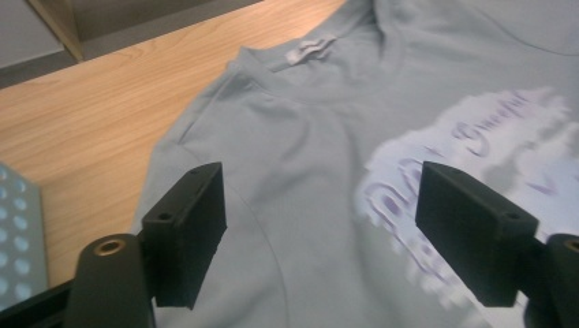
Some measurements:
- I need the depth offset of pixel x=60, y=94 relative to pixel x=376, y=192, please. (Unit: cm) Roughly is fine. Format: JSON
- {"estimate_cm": 6}
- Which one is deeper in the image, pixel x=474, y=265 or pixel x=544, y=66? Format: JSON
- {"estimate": "pixel x=544, y=66"}
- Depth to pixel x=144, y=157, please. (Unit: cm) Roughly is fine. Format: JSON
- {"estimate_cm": 23}
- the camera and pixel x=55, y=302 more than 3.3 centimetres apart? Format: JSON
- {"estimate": true}
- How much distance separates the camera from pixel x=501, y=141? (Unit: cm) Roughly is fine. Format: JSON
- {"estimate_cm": 22}
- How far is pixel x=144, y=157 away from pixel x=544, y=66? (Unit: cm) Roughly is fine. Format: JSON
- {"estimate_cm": 35}
